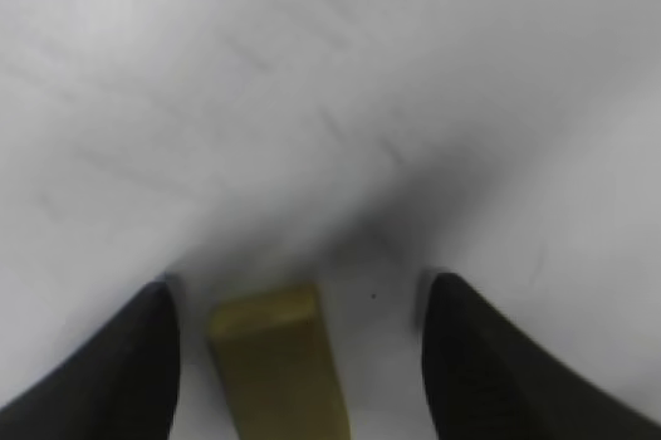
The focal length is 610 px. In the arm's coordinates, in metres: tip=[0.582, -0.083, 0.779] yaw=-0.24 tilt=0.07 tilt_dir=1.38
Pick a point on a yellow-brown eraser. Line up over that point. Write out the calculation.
Yellow-brown eraser: at (279, 374)
Spot straight below the gripper: (304, 330)
Gap right in the picture ≈ -0.005 m
Gap up in the picture ≈ -0.005 m
Picture right, in the arm's axes = (cos(yaw), sin(yaw)) = (cos(-0.24), sin(-0.24)) = (0.971, -0.238)
Picture up, in the arm's axes = (-sin(yaw), cos(yaw)) = (0.238, 0.971)
Move = gap right · picture right + gap up · picture up = -0.005 · (0.971, -0.238) + (-0.005) · (0.238, 0.971) = (-0.006, -0.004) m
Goal = tip + move = (0.582, -0.083) + (-0.006, -0.004) = (0.576, -0.087) m
Distance to move = √((-0.006)² + (-0.004)²) = 0.007 m
Already lined up (within 0.02 m)? 0.007 < 0.02, so yes
